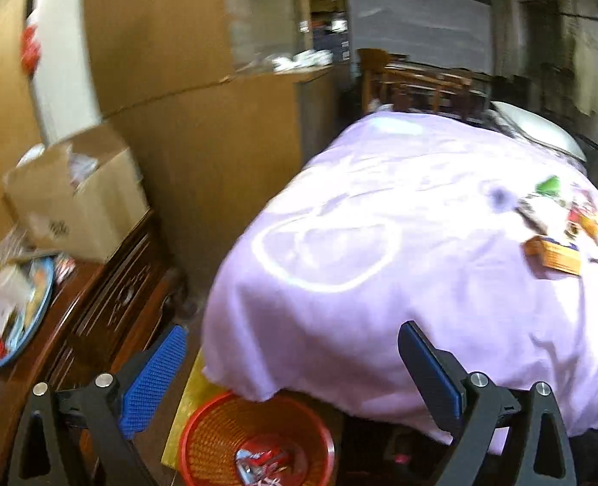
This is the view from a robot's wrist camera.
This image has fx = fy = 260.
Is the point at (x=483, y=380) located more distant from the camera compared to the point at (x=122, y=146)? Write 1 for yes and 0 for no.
0
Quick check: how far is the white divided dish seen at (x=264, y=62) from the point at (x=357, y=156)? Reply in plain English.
No white divided dish in view, so I can't say.
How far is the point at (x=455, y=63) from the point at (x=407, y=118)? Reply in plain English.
The segment joining the point at (x=455, y=63) and the point at (x=407, y=118) has a length of 114.9 inches.
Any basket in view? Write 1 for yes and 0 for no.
1
